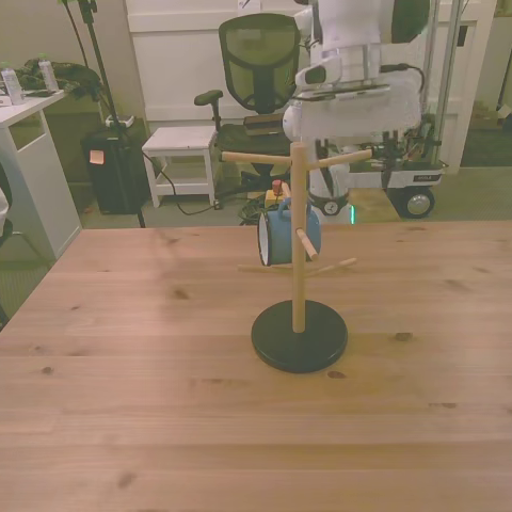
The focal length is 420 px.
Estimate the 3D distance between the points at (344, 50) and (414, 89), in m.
0.126
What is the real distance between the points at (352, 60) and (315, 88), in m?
0.065
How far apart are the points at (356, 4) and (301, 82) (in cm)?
12.3
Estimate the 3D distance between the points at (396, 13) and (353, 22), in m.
0.107
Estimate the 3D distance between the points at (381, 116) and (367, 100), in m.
0.033
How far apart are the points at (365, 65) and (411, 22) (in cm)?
12.6
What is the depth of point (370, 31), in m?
0.593
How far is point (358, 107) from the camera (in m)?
0.647
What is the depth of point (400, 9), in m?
0.638
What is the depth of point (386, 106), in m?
0.645
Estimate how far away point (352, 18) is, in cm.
58.1
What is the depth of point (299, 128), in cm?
66.1
